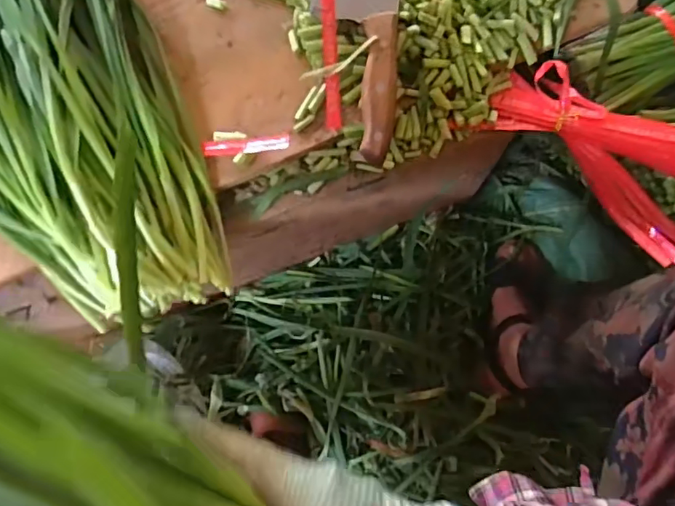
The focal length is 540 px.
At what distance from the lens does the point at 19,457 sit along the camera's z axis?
0.642ft

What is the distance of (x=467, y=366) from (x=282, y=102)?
382mm

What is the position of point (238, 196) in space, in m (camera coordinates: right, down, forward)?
(-0.080, -0.047, 0.471)

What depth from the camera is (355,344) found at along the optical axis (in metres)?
0.638

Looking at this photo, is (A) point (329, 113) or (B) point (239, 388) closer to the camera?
(A) point (329, 113)

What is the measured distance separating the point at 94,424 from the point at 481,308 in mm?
530

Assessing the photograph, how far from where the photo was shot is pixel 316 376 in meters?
0.639

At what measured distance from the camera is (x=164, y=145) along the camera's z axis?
446 mm

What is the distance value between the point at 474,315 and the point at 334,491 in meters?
0.447

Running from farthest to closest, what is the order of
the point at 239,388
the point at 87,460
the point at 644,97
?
the point at 239,388
the point at 644,97
the point at 87,460

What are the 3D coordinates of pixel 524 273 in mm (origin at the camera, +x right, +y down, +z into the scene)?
(240, 27, 664)

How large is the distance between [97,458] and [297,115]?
31.8cm

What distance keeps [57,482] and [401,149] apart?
34.9 cm

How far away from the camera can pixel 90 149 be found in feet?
1.366

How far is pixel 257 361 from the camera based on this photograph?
0.666 meters

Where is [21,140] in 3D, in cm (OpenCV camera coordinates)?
(-22.4, -8.1, 42.5)

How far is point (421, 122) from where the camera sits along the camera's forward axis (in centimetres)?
45.6

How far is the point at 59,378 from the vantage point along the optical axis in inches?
8.40

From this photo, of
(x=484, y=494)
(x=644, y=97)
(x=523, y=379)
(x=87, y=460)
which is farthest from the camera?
(x=523, y=379)

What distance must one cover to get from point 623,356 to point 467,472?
0.281m

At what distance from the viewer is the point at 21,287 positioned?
0.469 m

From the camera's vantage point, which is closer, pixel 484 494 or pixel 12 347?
pixel 12 347

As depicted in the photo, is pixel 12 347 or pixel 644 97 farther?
pixel 644 97
